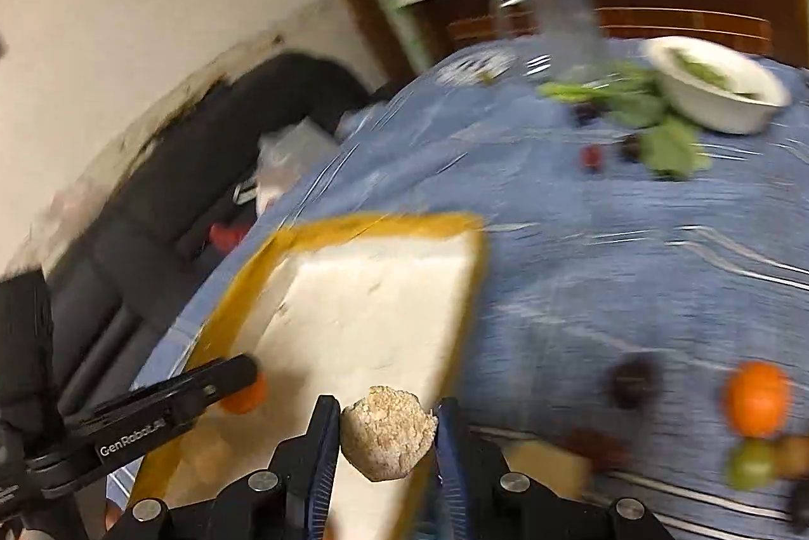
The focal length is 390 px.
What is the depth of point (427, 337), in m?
0.243
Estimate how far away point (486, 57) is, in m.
0.506
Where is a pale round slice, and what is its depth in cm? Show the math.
Location: (387, 433)
Edges: (355, 402), (416, 463)
Size in the image = √((416 - 355)² + (463 - 402)²) = 86 px
Actual size ≈ 2.6 cm
Depth = focal length · actual size / size in the image = 390 · 2.6 / 86 = 11.8 cm
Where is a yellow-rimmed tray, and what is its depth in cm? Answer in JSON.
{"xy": [341, 307], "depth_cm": 29.7}
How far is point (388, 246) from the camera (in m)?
0.308
